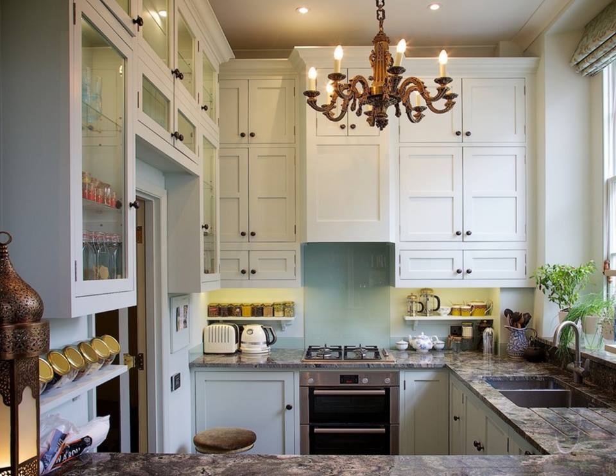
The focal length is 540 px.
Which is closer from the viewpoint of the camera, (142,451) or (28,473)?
(28,473)

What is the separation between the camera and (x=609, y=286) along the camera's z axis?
11.3 feet

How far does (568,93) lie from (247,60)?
87.4 inches

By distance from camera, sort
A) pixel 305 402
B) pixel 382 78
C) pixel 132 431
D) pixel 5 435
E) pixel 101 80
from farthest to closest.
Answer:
pixel 305 402 → pixel 132 431 → pixel 382 78 → pixel 101 80 → pixel 5 435

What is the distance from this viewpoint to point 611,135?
11.3 feet

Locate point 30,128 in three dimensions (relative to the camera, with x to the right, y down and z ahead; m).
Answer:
(-0.80, -0.31, 1.56)

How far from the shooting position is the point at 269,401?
3.61m

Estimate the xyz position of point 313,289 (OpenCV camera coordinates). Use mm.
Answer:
(42, 396, 4207)

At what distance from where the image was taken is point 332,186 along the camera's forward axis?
3762 mm

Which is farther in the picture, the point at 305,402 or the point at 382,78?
the point at 305,402

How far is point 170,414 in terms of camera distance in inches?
128

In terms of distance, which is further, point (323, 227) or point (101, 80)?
point (323, 227)

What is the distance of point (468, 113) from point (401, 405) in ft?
6.80

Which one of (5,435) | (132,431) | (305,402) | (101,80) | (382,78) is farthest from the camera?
(305,402)

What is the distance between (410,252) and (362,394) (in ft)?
3.40

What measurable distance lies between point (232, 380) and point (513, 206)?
7.50 ft

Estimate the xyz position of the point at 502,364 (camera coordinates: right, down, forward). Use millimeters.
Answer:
(1273, 824, 3539)

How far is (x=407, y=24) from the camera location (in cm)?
373

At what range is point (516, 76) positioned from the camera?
3.81 metres

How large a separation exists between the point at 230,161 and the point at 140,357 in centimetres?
154

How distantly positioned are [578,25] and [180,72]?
2.61 m

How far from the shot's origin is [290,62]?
388cm

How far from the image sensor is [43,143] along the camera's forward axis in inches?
60.9
